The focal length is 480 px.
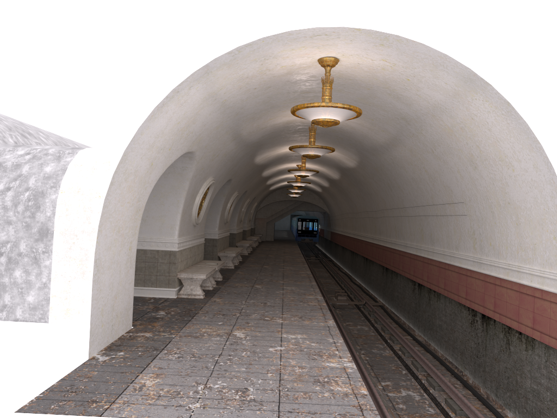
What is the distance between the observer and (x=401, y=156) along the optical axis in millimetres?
10722

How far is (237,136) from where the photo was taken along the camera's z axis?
10292 millimetres

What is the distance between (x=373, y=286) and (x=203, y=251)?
25.8ft

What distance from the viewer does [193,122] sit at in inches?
287

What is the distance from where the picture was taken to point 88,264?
7.29m

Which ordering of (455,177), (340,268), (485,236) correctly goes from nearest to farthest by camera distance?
(485,236) → (455,177) → (340,268)

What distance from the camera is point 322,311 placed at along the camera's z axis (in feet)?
30.2

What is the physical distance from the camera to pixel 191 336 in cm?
687

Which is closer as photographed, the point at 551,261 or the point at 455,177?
the point at 551,261

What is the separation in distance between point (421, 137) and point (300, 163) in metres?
11.1

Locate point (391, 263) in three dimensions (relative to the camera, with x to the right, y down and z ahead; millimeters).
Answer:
(3532, 1685, 15022)

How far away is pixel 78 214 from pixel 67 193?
1.29 ft

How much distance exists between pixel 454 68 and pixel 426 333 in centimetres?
747

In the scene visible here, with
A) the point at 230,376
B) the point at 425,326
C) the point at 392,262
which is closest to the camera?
the point at 230,376

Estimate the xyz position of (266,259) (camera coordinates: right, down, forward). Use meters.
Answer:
(-0.51, 2.10, 19.96)

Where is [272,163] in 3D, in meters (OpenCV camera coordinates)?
(-0.23, -1.69, 17.92)

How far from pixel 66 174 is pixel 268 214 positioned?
27975mm

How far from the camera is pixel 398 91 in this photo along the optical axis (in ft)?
24.6

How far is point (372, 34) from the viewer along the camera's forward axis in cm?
578

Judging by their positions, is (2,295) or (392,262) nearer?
(2,295)

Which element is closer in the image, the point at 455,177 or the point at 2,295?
the point at 2,295

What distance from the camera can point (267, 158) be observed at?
16.1 meters

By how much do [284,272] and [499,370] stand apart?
342 inches
